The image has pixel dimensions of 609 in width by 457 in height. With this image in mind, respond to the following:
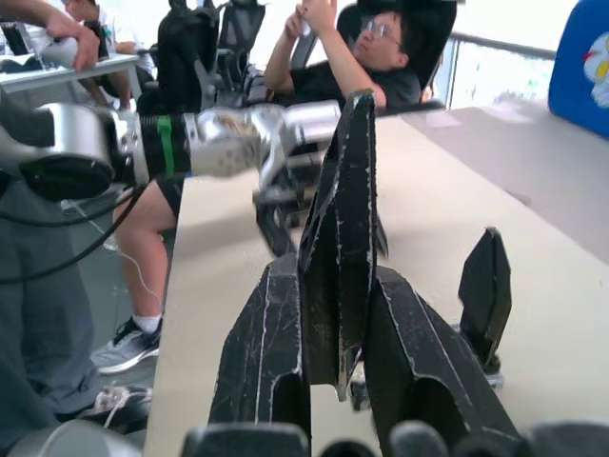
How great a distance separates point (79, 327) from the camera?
0.86 metres

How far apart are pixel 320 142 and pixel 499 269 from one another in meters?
0.17

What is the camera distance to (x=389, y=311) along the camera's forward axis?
69mm

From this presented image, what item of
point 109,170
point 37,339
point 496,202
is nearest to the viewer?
point 109,170

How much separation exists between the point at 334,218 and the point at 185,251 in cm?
35.3

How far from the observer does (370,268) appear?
0.07 m

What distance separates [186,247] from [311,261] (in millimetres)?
353

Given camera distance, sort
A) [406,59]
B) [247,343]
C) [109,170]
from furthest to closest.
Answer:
1. [406,59]
2. [109,170]
3. [247,343]

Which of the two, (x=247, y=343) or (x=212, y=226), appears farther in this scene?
(x=212, y=226)

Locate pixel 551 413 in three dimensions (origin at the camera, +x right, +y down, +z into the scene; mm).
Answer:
(151, 115, 227)

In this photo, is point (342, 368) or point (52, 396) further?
point (52, 396)

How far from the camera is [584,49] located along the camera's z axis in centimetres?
57.3

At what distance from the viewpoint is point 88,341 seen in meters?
0.90

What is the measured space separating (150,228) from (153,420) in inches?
29.42

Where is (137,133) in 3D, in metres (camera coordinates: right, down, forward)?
(-0.150, -0.082, 0.333)

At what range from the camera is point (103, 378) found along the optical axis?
3.508 ft

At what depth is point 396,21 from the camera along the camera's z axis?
1.18 m

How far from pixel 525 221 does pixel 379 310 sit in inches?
15.54

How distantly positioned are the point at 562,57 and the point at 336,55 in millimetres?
662

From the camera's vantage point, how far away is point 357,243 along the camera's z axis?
7.2cm

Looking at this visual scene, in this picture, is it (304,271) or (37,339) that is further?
(37,339)

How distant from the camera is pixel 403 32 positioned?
1.19 meters

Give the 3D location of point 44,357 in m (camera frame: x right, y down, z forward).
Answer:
(-0.577, 0.292, 0.818)
